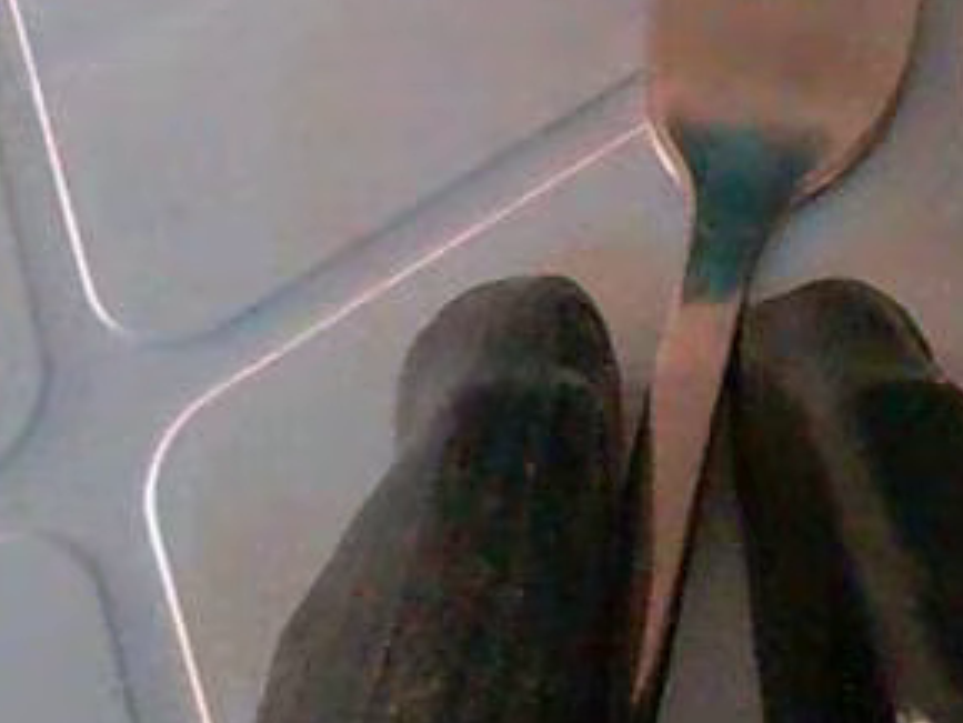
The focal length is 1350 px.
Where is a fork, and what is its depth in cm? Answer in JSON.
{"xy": [778, 24], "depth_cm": 11.6}
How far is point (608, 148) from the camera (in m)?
0.11
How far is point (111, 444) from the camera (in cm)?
11.0
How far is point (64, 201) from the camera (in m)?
0.12
